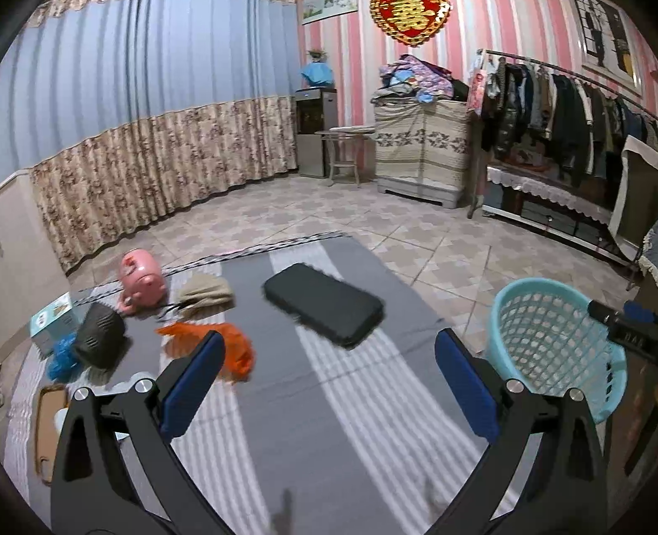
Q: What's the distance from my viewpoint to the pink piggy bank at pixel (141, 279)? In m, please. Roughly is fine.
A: 0.29
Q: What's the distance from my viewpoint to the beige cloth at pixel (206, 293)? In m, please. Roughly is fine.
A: 0.31
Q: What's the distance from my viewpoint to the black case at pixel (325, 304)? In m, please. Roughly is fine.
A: 0.30
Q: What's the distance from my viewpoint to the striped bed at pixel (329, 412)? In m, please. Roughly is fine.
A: 0.20
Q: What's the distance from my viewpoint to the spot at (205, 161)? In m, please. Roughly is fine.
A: 2.11
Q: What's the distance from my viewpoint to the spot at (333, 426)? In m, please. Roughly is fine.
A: 0.19
